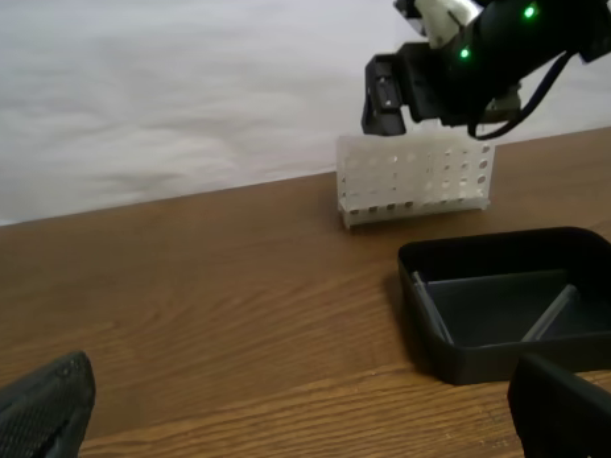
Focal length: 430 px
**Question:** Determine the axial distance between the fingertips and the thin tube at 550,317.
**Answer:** 21.9 cm

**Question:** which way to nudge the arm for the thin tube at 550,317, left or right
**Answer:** Right

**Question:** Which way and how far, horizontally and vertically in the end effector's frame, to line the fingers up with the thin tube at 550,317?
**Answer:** 20.5 cm to the right, 15.6 cm down

